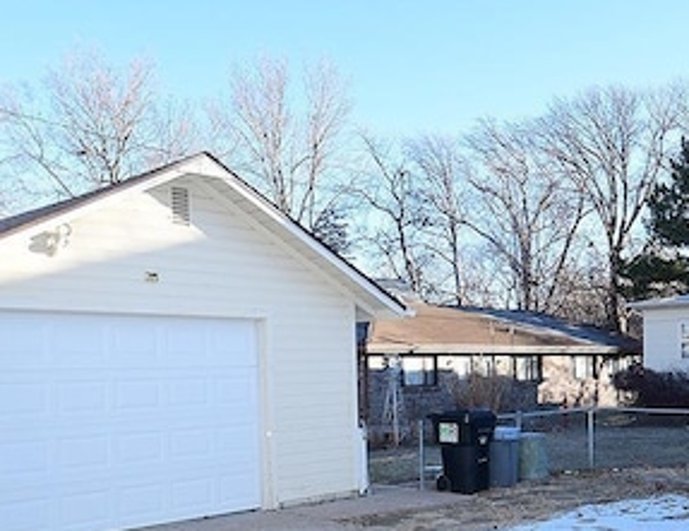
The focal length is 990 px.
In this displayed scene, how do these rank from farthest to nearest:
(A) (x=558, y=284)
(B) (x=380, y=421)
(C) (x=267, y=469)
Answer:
(A) (x=558, y=284) → (B) (x=380, y=421) → (C) (x=267, y=469)

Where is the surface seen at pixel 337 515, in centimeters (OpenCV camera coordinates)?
(-5, 273, 1107)

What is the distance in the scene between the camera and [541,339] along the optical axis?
26620 millimetres

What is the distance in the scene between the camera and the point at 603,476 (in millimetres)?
13524

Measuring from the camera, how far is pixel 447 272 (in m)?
43.6

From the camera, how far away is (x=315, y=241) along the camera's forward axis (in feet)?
39.0

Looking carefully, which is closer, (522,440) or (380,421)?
(522,440)

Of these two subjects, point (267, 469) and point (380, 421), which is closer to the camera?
point (267, 469)

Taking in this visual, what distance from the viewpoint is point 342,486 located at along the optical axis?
40.7ft

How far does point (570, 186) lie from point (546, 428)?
20539 mm

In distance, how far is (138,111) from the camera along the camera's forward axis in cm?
3490

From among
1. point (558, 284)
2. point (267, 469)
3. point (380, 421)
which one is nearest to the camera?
point (267, 469)

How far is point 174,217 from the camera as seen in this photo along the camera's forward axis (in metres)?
11.0

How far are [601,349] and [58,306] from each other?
2070 centimetres

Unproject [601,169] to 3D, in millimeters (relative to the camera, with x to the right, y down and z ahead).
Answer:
(10979, -4102, 41365)

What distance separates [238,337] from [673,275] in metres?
24.1

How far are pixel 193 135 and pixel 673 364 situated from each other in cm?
1934

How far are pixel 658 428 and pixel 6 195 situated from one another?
22.1 metres

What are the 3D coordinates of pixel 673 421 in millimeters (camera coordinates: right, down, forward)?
(8020, 3834, 23467)

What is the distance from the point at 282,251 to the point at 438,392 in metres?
12.6

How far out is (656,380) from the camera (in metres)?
24.6

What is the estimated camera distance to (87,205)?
33.4 feet
